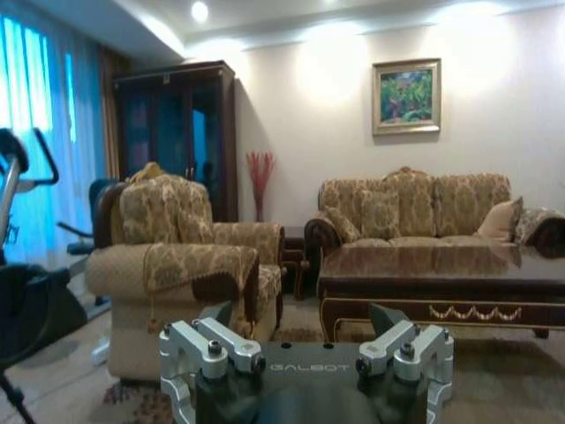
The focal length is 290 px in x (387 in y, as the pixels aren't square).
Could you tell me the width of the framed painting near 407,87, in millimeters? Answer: About 785 millimeters
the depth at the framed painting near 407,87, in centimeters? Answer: About 341.7 centimeters
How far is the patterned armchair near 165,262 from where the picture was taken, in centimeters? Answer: About 152.8 centimeters
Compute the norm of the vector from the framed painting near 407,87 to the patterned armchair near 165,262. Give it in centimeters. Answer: About 312.6 centimeters
